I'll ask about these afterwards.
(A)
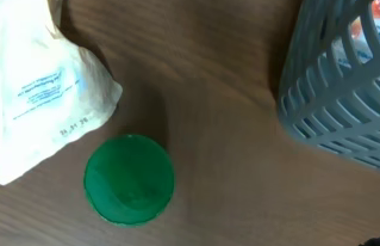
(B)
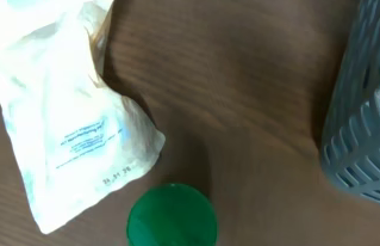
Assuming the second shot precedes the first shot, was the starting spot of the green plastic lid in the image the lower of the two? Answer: Yes.
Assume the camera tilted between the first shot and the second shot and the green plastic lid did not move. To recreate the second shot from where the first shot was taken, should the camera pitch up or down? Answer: Up.
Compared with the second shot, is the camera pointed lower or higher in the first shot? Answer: Lower.
